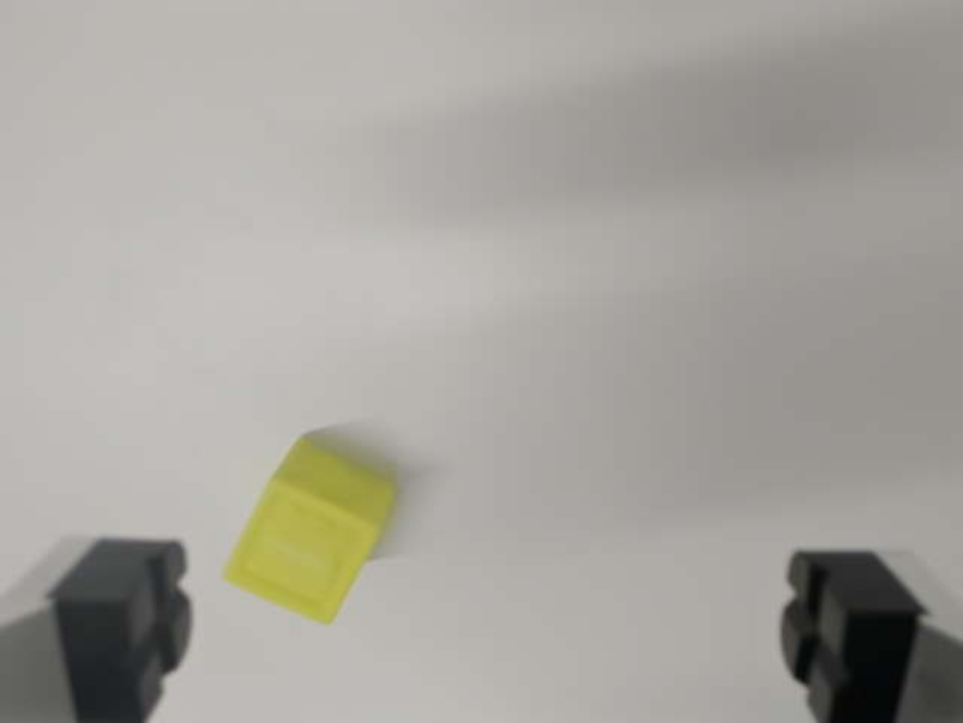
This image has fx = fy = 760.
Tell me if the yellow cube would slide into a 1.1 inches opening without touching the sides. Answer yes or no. No.
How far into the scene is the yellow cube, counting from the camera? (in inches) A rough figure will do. ~13 inches.
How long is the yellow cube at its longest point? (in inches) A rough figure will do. ~3 inches.
